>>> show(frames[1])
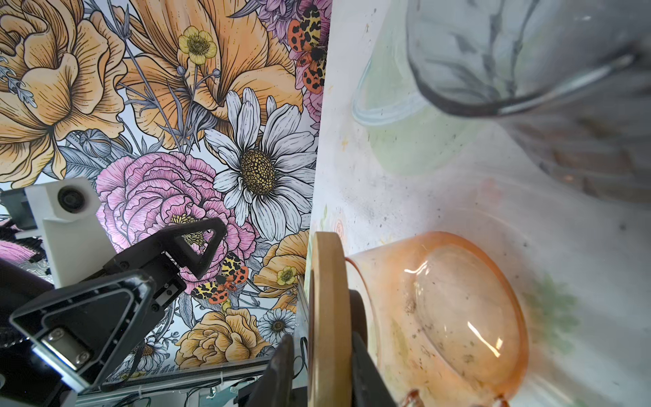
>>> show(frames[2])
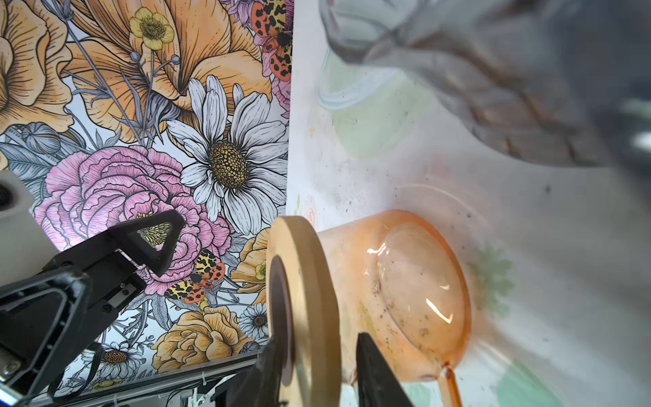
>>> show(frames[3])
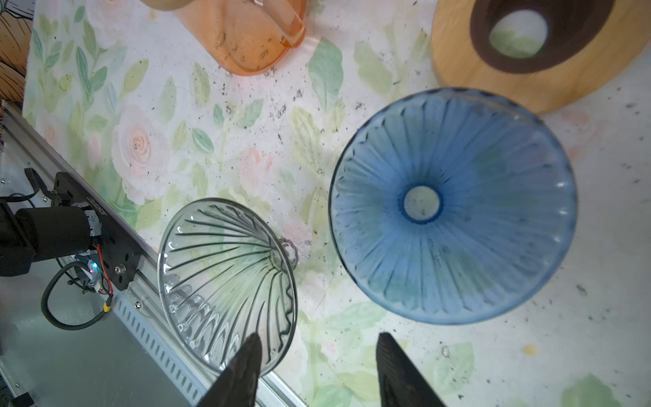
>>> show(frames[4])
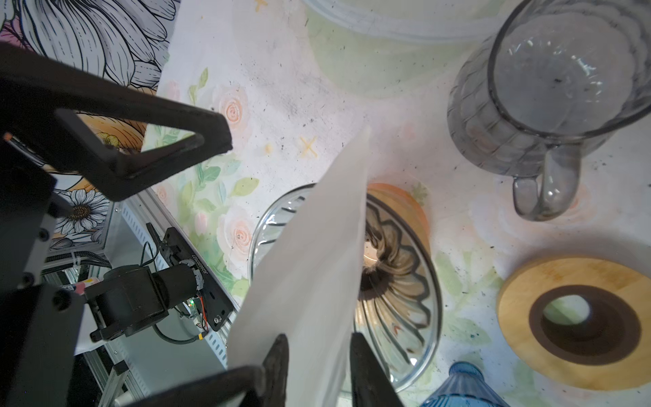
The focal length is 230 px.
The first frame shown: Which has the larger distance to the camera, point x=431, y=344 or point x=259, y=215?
point x=259, y=215
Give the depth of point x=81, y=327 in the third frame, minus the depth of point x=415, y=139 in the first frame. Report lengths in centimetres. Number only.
13.9
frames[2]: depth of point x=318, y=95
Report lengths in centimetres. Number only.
32.7
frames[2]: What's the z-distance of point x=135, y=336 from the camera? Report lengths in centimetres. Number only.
58.5
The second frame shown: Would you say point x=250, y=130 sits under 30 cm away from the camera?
no
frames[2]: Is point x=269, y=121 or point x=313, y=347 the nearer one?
point x=313, y=347
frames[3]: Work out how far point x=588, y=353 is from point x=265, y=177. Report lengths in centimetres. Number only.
26.4
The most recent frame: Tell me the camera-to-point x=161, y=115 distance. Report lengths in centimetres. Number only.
9.4
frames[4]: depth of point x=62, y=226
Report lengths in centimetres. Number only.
51.3
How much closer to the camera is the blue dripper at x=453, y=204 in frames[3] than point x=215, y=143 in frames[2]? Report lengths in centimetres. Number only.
36.3
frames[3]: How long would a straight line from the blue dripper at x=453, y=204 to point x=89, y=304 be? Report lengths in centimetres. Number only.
51.4
